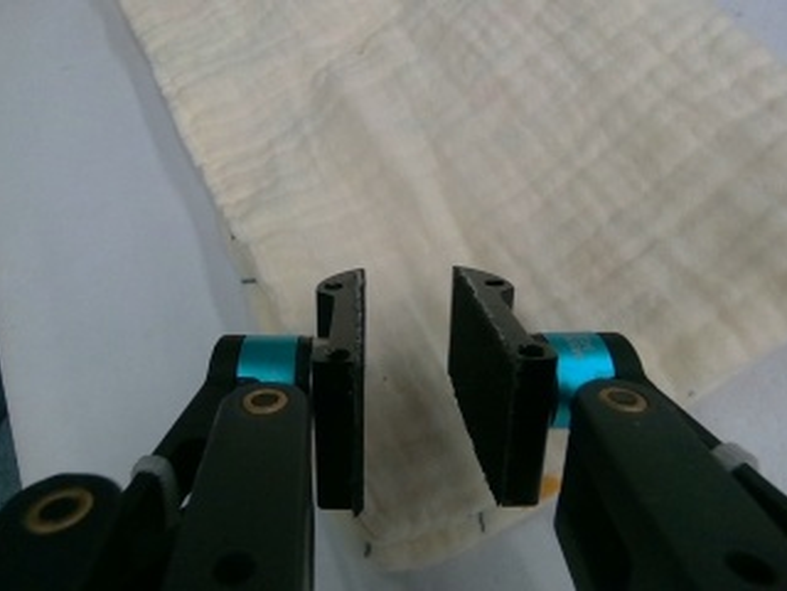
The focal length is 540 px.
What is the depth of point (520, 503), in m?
0.08
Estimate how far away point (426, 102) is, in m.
0.16
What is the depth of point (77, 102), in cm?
18.7
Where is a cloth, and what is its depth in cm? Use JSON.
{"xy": [522, 148], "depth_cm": 13.8}
